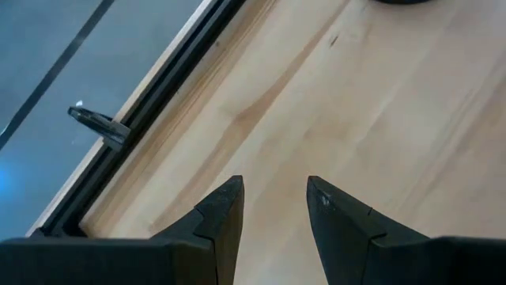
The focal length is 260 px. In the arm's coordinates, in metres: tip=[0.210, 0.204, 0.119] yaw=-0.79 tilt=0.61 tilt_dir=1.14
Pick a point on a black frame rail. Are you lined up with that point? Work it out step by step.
Black frame rail: pixel (60, 226)
Going straight down, the gripper lands at: (300, 196)
Gap right in the picture ≈ -0.241 m
Gap up in the picture ≈ -0.030 m
Picture right, in the arm's axes = (cos(yaw), sin(yaw)) = (cos(-0.79), sin(-0.79)) = (0.704, -0.710)
Picture up, in the arm's axes = (-sin(yaw), cos(yaw)) = (0.710, 0.704)
Move = gap right × picture right + gap up × picture up = -0.241 × (0.704, -0.710) + (-0.030) × (0.710, 0.704) = (-0.191, 0.150) m
Goal = tip + move = (0.210, 0.204) + (-0.191, 0.150) = (0.019, 0.354) m
Length of the move = √((-0.191)² + 0.150²) = 0.243 m
Lined up (within 0.02 m)? 0.243 ≥ 0.02, so no
